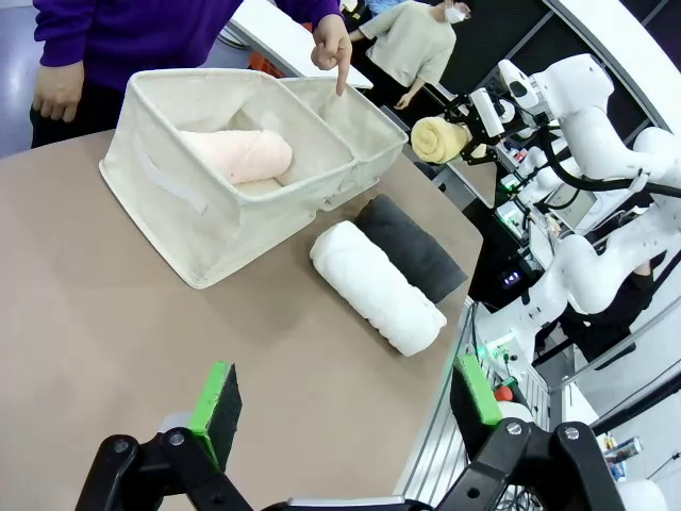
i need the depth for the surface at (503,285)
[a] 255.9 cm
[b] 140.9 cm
[a]
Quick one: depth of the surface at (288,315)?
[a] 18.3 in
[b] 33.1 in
[a]
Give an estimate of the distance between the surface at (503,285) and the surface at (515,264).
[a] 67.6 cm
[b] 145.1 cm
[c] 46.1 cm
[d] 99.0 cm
[c]
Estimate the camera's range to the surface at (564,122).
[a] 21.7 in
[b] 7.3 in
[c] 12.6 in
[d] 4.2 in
[a]
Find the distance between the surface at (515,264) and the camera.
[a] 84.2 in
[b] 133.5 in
[a]
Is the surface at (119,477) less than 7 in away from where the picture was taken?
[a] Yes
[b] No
[a]
